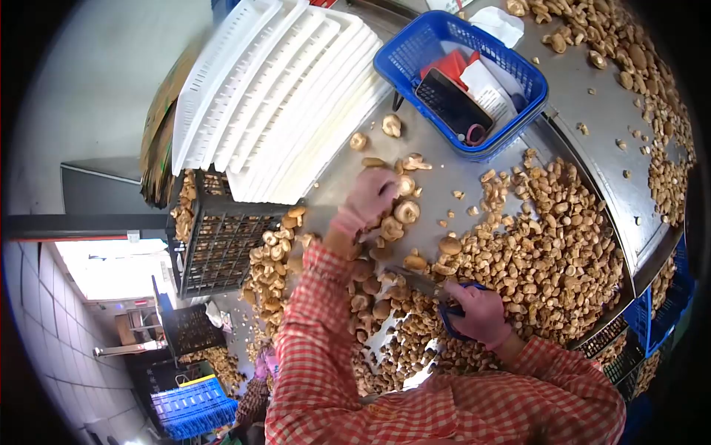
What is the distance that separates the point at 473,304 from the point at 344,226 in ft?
0.821

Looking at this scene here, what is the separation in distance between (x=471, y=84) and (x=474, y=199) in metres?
0.212

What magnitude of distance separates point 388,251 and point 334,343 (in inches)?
8.49

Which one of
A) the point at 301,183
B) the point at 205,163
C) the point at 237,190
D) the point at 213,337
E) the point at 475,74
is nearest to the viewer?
the point at 475,74

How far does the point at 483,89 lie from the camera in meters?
0.299

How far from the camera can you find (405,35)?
0.305m

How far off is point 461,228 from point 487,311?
0.166 meters

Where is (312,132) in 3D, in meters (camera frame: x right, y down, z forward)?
(-0.088, -0.179, 0.433)

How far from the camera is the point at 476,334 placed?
0.992 feet

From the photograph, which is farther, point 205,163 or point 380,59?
point 205,163

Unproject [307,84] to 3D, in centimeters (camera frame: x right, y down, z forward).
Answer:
(-8.6, -24.2, 34.7)

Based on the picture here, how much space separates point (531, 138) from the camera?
305mm

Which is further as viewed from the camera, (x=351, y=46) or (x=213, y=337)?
(x=213, y=337)

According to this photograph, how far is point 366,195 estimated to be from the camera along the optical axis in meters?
0.401

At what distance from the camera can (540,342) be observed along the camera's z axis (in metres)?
0.227

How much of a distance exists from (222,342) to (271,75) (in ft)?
4.547

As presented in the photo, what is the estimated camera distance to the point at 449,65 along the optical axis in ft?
1.036

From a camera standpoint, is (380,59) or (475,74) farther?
(380,59)

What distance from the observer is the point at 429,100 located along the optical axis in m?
0.410

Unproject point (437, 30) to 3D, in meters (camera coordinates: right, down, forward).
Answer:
(0.156, -0.361, 0.297)

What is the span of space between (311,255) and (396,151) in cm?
28.7

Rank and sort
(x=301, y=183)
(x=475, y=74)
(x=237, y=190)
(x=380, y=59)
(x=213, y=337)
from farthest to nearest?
1. (x=213, y=337)
2. (x=301, y=183)
3. (x=237, y=190)
4. (x=380, y=59)
5. (x=475, y=74)

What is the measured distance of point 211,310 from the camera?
1.023 m
